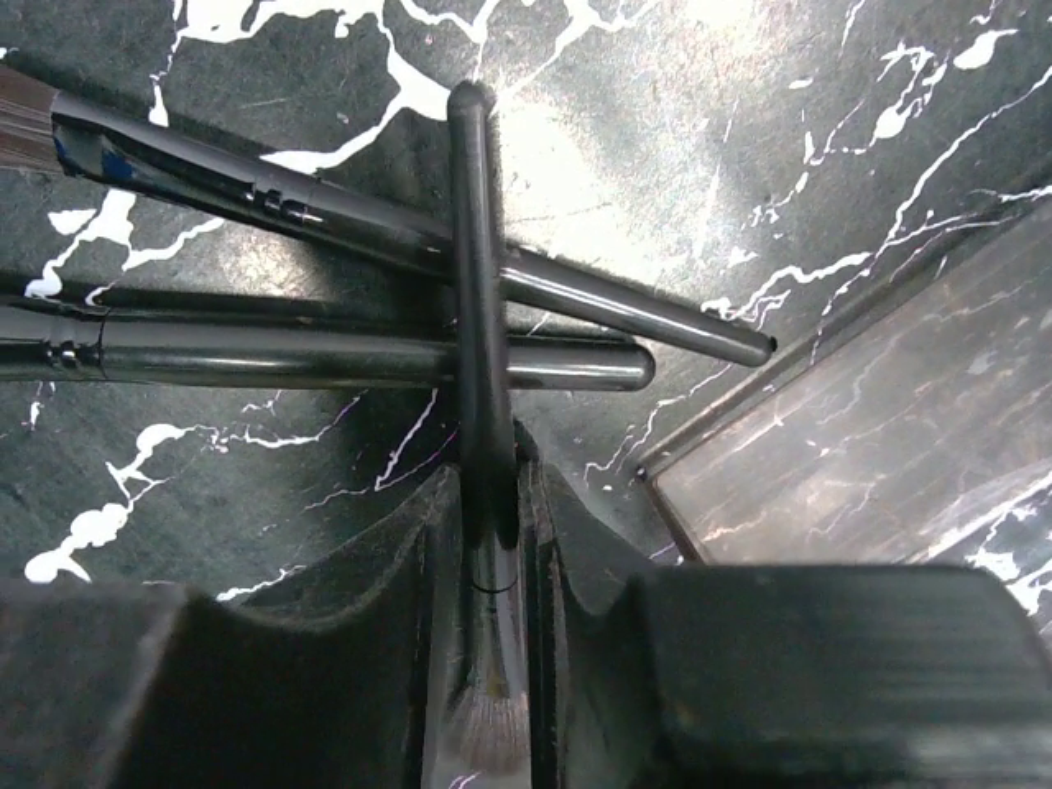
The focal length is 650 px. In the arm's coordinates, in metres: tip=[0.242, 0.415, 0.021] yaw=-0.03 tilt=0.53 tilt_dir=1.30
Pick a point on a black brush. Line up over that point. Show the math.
Black brush: at (53, 132)
Going straight down, the gripper lands at: (492, 473)
Error right in the image ≈ -0.072 m
Error up in the image ≈ 0.072 m
Image right, in the arm's axes = (cos(yaw), sin(yaw)) = (cos(-0.03), sin(-0.03)) = (1.000, -0.030)
Image up, in the arm's axes = (-sin(yaw), cos(yaw)) = (0.030, 1.000)
Move = error right · image right + error up · image up = -0.072 · (1.000, -0.030) + 0.072 · (0.030, 1.000) = (-0.070, 0.074) m
Target = tip + move = (0.242, 0.415) + (-0.070, 0.074) = (0.172, 0.489) m
Distance to move = √((-0.070)² + 0.074²) = 0.102 m
Lined up before the move (within 0.02 m)? 0.102 ≥ 0.02, so no
